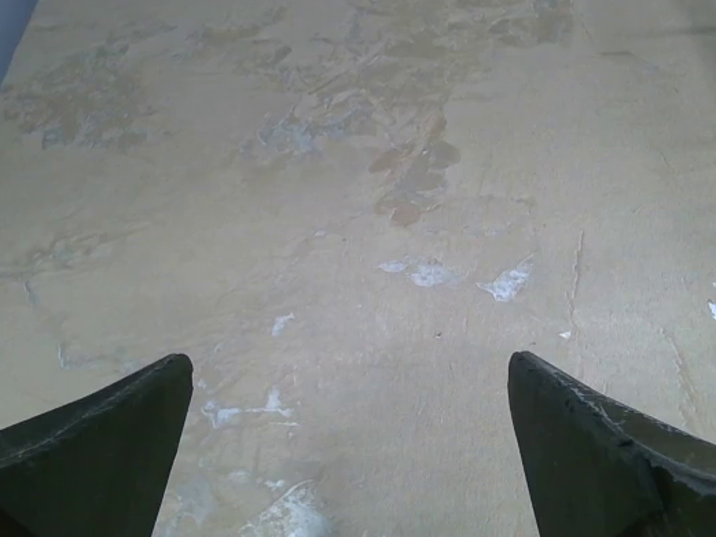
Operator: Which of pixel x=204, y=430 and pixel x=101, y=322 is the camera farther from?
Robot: pixel x=101, y=322
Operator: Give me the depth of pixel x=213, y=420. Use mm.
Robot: 238
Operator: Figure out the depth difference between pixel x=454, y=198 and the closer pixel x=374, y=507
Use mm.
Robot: 64
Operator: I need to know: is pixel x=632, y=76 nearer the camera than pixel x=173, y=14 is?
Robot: yes
